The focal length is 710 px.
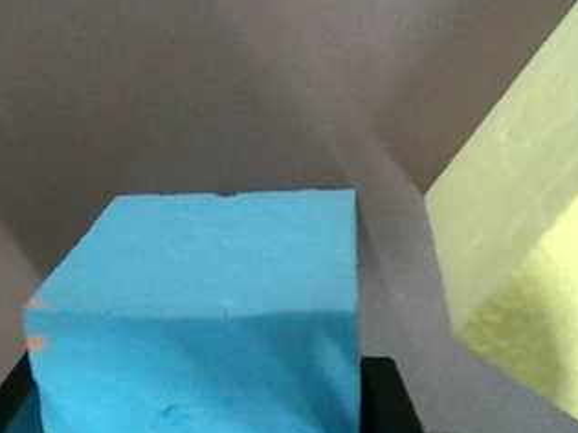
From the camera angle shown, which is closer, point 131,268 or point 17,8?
point 131,268

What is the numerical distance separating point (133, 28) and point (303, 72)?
43mm

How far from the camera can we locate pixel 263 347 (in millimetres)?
127

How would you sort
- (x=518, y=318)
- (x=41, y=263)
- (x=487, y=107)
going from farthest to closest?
1. (x=41, y=263)
2. (x=487, y=107)
3. (x=518, y=318)

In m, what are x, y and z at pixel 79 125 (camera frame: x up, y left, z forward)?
(0.023, 0.053, 0.178)

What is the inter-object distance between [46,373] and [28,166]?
0.229ft

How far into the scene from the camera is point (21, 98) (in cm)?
17.7

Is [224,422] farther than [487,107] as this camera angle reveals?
No

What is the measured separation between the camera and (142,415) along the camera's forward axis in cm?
13.4

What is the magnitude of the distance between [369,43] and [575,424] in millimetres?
115

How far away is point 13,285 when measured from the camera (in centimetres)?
19.7

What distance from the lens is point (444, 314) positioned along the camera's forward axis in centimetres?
18.8

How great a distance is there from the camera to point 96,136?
17.9 centimetres

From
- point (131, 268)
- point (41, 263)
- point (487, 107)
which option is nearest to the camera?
point (131, 268)

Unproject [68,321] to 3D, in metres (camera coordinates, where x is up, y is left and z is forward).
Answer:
(-0.019, 0.040, 0.129)

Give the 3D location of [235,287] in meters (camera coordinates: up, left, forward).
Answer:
(-0.013, 0.010, 0.134)

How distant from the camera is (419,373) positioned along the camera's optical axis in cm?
19.5

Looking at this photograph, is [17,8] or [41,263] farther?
[41,263]

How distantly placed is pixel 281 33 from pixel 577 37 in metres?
0.06

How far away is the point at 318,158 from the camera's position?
0.17 meters

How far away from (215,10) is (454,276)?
0.271 feet

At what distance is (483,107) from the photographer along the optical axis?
0.548ft

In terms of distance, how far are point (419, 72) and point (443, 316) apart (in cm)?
6.4
